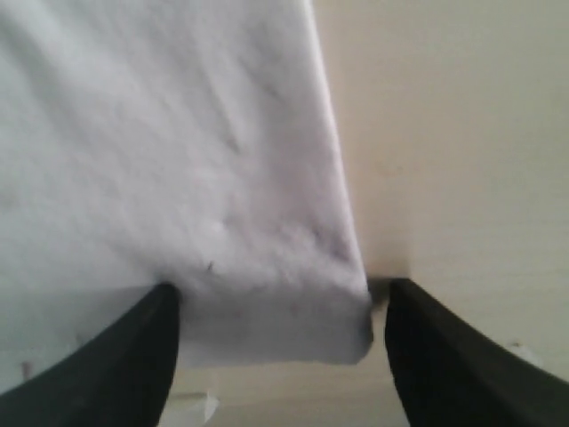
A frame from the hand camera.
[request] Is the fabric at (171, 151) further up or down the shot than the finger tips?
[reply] Up.
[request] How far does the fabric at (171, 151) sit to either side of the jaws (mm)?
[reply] 26 mm to the left.
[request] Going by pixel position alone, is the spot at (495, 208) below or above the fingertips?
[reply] Above.
